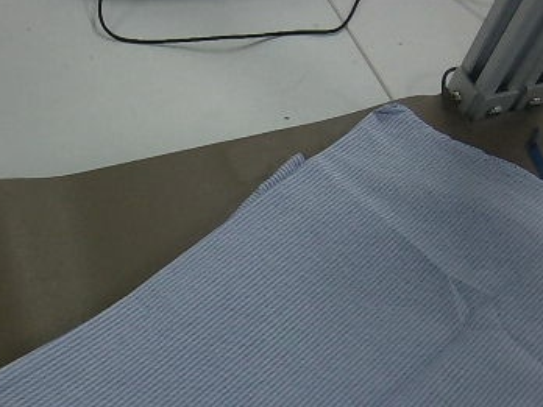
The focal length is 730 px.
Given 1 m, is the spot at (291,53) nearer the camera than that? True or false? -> True
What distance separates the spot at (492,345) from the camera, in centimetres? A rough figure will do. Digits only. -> 41
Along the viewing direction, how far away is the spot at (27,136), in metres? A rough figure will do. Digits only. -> 0.58
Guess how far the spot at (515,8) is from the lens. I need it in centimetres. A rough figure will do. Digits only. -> 45
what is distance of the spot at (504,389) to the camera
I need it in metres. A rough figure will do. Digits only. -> 0.39
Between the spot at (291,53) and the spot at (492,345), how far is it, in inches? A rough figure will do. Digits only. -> 14
